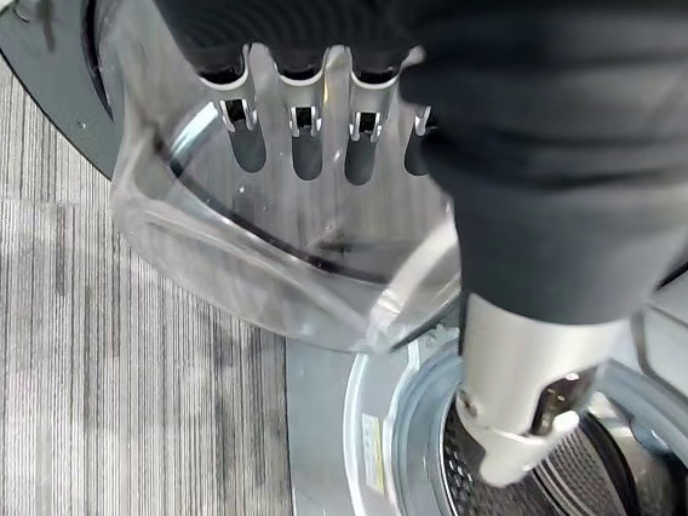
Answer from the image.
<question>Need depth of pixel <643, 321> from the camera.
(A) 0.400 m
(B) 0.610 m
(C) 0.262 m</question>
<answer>(C) 0.262 m</answer>
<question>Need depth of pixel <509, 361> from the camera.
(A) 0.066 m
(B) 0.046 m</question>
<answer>(A) 0.066 m</answer>
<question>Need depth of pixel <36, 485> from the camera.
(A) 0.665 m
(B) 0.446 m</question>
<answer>(B) 0.446 m</answer>
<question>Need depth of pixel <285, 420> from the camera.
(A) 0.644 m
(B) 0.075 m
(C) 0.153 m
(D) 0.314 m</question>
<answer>(A) 0.644 m</answer>
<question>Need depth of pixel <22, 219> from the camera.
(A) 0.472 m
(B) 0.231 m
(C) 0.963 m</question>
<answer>(A) 0.472 m</answer>
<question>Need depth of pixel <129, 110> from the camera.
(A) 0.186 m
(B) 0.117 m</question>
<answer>(A) 0.186 m</answer>
